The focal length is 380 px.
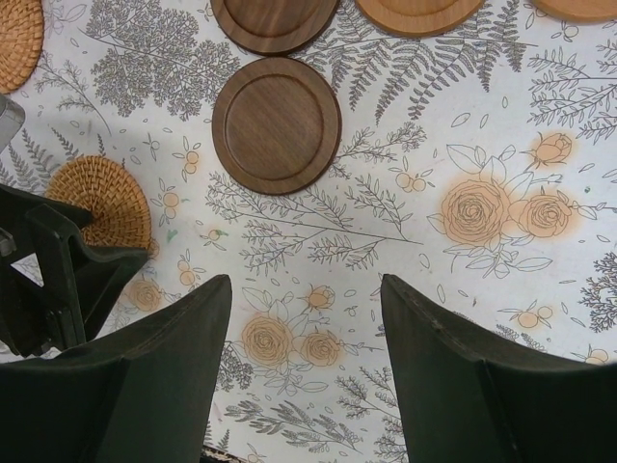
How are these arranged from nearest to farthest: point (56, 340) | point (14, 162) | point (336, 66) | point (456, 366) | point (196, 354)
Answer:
point (456, 366) → point (196, 354) → point (56, 340) → point (336, 66) → point (14, 162)

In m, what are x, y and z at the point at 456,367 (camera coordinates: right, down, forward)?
(0.029, 0.026, 0.075)

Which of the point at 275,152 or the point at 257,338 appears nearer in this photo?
the point at 275,152

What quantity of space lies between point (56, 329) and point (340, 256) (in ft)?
0.570

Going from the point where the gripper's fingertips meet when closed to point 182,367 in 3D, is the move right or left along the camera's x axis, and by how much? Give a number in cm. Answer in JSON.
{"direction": "left", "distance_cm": 3.0}

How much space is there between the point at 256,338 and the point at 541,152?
22.7 centimetres

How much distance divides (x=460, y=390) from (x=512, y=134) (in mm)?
200

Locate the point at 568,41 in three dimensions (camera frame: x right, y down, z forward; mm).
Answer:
(147, -110, 212)

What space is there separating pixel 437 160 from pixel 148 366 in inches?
8.30

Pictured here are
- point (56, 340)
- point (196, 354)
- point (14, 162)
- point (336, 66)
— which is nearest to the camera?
point (196, 354)

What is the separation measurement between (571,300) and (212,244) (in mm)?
242

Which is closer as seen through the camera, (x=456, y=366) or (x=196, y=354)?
(x=456, y=366)

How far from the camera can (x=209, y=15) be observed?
25.6cm

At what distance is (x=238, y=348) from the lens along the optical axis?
11.49 inches

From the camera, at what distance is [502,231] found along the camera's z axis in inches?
9.27

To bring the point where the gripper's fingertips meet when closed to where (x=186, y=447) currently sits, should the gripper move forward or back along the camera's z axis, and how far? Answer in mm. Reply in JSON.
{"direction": "back", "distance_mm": 51}

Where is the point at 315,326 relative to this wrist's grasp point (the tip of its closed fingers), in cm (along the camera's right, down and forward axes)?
(0.6, 4.6, 12.5)

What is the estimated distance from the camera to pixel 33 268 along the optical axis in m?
0.328

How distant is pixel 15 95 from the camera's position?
302 millimetres

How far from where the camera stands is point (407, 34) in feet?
0.739

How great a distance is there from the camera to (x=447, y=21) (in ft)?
0.715

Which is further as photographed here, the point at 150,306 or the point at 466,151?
the point at 150,306

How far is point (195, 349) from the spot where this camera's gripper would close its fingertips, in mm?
56

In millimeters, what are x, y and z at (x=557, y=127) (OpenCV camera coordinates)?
(146, -63, 220)

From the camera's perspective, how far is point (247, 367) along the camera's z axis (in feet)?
0.960

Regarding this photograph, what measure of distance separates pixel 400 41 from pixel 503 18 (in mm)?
59

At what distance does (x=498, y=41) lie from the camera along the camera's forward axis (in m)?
0.220
